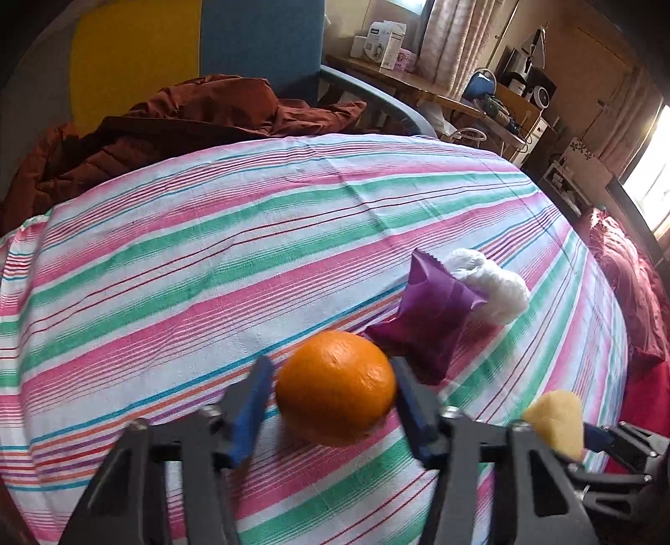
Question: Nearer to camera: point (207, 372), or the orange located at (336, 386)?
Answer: The orange located at (336, 386)

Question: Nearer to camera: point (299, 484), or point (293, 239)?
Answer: Point (299, 484)

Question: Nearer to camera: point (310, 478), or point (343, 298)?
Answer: Point (310, 478)

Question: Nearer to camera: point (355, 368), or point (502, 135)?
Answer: Point (355, 368)

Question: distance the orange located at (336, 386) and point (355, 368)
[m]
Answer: 0.010 m

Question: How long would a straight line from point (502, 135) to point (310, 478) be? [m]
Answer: 1.789 m

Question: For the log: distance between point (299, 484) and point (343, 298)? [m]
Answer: 0.108 m

